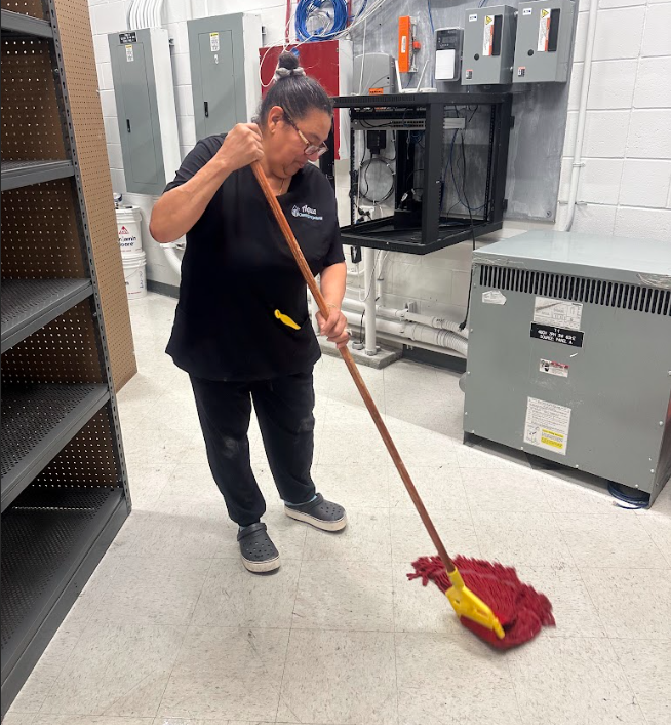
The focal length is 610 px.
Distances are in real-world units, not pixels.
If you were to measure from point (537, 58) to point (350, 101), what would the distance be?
0.78 m

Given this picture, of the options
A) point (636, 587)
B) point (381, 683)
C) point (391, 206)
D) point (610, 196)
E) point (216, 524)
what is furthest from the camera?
point (391, 206)

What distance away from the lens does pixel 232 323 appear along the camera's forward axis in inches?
62.3

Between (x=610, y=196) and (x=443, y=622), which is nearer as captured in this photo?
(x=443, y=622)

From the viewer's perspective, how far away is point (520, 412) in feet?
7.67

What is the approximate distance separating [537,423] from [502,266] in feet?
2.00

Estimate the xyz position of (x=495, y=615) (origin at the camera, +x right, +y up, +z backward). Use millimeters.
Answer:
(417, -662, -1588)

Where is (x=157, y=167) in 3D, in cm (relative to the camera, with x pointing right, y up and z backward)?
(-124, 135, -421)

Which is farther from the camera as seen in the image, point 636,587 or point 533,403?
point 533,403

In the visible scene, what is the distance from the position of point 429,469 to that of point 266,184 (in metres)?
1.41

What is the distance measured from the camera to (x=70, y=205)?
1.81 metres

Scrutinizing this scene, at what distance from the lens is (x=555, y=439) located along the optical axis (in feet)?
7.44

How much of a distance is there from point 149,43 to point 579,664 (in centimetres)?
410

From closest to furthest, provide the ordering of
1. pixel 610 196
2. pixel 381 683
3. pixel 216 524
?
pixel 381 683 < pixel 216 524 < pixel 610 196

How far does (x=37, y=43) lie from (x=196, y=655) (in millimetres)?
1714

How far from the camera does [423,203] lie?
2.44m

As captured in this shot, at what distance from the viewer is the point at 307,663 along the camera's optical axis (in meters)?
1.55

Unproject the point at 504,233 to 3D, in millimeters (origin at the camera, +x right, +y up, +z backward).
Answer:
(827, 631, -2975)

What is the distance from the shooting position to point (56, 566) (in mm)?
1776

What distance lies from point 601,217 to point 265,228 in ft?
5.85

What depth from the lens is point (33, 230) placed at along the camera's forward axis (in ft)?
6.07

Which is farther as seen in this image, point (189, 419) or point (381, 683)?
point (189, 419)

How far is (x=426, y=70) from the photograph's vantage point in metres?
2.96
